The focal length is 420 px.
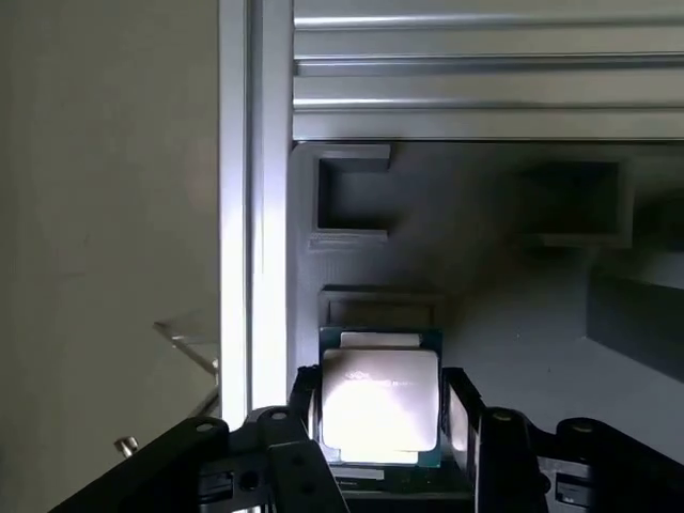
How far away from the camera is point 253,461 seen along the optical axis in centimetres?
9.6

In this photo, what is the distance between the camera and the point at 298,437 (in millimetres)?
94

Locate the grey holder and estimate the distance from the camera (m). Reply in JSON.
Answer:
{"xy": [514, 309], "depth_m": 0.199}

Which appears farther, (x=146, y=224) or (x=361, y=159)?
(x=146, y=224)

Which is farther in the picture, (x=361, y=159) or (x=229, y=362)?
(x=229, y=362)

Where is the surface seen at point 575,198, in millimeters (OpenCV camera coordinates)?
(109, -29, 194)

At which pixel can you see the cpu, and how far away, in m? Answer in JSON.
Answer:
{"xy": [378, 401], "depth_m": 0.140}

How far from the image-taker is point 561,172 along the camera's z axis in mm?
182

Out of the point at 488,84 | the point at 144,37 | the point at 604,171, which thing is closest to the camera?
the point at 604,171

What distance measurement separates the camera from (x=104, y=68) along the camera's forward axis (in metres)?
1.058

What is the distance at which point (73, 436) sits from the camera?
1.107 metres

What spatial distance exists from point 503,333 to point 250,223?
0.136 m

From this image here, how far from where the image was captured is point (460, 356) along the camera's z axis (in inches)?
7.95

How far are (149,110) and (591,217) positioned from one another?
1115 mm

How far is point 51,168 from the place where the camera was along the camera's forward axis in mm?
1080

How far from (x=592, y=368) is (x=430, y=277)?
8.8 cm

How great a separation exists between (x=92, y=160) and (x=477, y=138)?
1.135m

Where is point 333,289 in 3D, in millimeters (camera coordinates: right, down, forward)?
(-4, 14, 204)

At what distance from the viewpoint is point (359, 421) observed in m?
0.140
